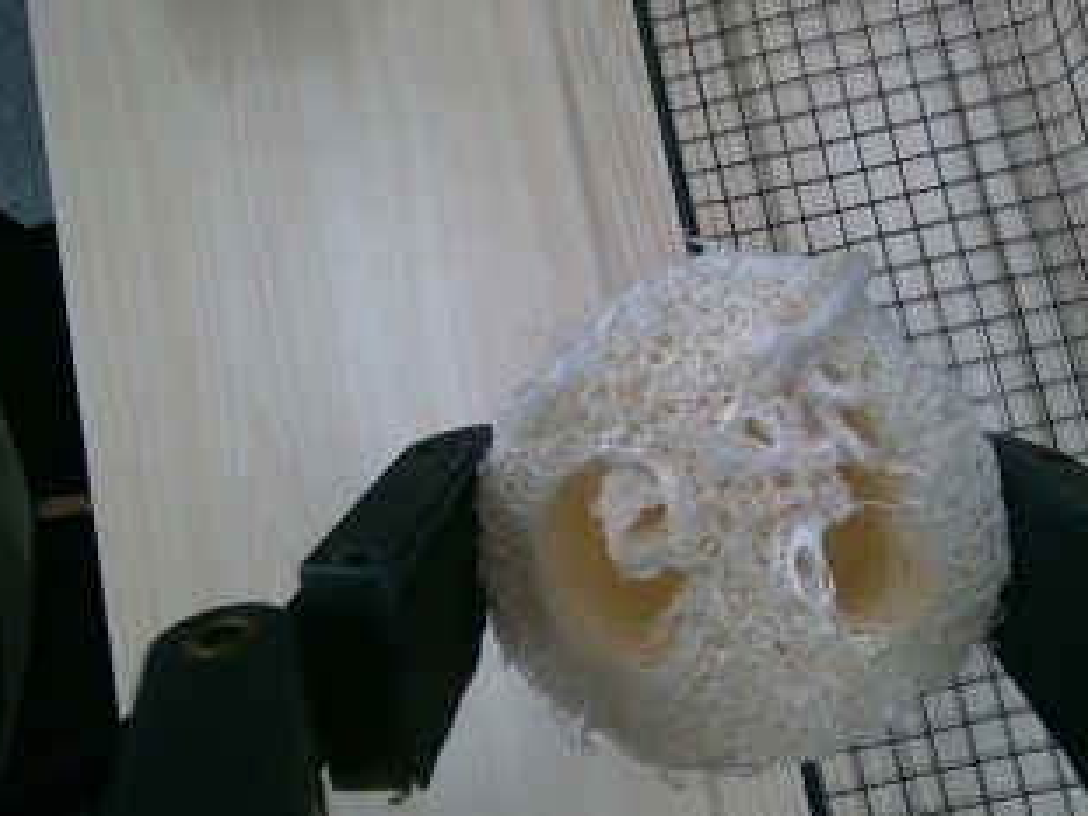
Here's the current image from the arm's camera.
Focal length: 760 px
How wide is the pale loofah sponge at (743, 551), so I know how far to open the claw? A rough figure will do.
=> ~5 cm.
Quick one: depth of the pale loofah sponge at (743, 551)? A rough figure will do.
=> ~7 cm.
